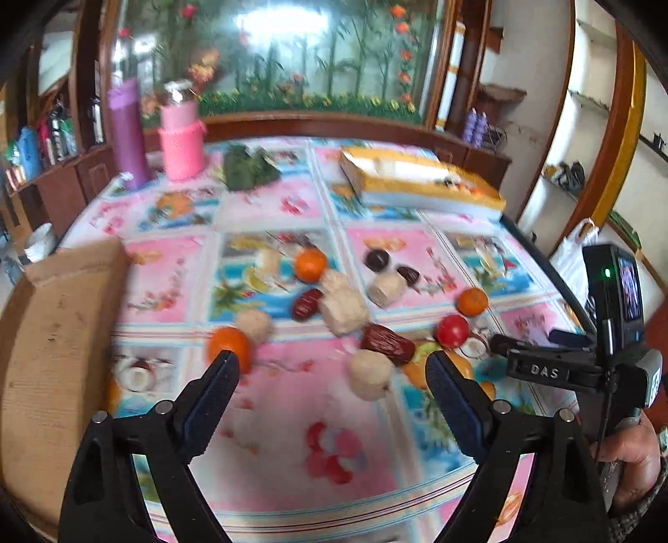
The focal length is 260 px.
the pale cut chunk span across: 31 mm.
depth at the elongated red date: 179 mm.
